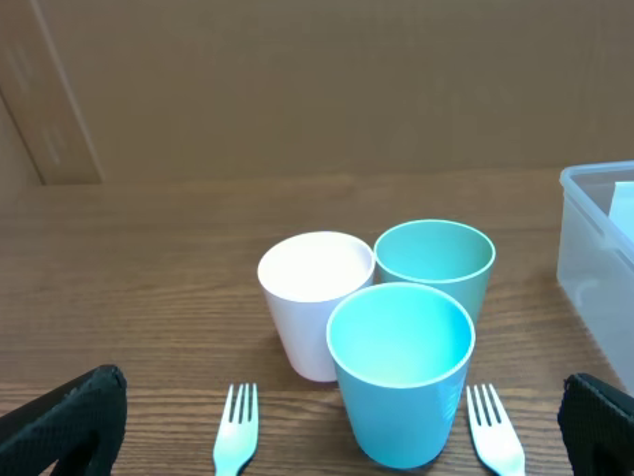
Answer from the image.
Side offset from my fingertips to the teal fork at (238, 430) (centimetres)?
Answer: Left 6.7 cm.
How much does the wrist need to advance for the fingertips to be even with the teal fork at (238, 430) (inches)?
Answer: Roughly 4.8 in.
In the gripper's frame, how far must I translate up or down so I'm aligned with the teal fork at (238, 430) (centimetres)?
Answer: Down 15.9 cm.
